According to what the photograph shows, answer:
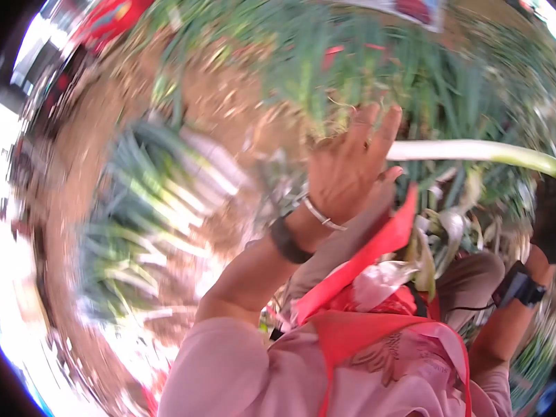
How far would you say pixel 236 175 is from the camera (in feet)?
2.98

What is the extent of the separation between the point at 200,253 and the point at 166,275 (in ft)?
0.78

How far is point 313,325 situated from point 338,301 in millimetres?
113

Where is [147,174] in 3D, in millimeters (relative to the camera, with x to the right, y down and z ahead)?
(-635, -155, 883)

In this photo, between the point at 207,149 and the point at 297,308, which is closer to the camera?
the point at 297,308

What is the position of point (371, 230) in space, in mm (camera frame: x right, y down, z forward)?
(179, 43, 381)

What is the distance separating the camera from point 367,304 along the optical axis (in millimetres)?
318

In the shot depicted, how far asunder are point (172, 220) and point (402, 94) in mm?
1158

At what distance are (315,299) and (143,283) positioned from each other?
942 mm

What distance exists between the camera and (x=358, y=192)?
0.725ft

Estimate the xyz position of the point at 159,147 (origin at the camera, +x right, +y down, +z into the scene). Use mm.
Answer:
(-650, -322, 1004)

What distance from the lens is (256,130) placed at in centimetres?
90.1

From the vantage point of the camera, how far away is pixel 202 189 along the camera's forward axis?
0.92 metres

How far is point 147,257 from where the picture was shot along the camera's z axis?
90.7cm

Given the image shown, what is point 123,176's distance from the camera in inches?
36.93

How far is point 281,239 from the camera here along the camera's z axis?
0.25 m

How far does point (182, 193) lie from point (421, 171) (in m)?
0.96

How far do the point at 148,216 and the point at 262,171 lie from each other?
0.61 meters

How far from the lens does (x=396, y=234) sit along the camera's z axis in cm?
34.2
